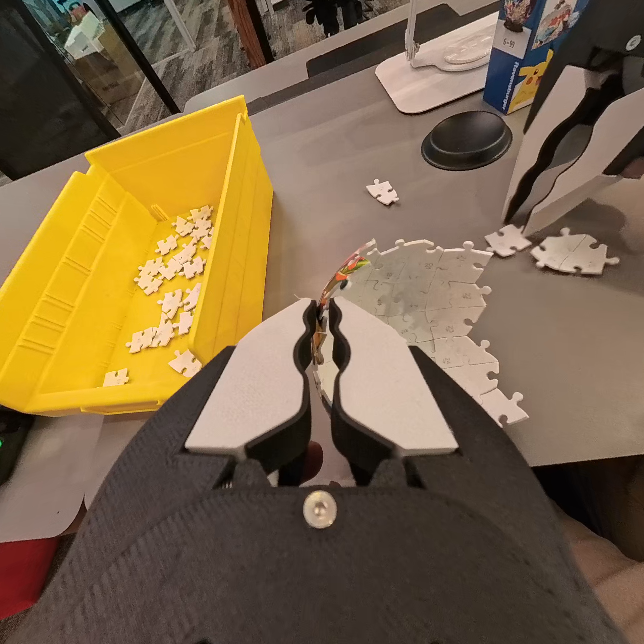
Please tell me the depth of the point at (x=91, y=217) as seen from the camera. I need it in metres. Around 0.311 m.
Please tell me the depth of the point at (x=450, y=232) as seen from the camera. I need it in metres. Around 0.259 m.
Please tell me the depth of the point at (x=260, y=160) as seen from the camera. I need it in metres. Around 0.316 m.
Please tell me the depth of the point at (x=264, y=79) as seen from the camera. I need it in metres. Around 0.528 m.
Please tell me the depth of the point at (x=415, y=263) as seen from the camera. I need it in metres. Around 0.177 m.
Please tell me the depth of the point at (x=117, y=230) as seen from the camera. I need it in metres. Around 0.338 m.
